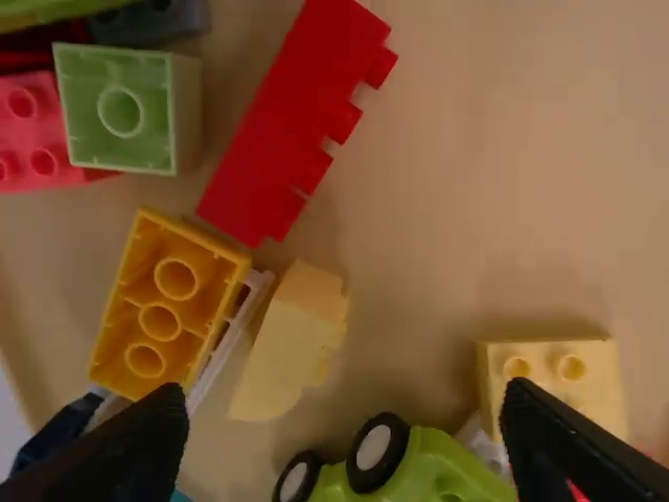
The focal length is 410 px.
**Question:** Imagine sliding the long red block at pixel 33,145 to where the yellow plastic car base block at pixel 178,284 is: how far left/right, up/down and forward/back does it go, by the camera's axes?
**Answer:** 4.3 centimetres to the right, 4.2 centimetres down, 0.1 centimetres forward

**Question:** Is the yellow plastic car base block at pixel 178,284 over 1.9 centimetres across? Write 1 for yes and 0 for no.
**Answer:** 1

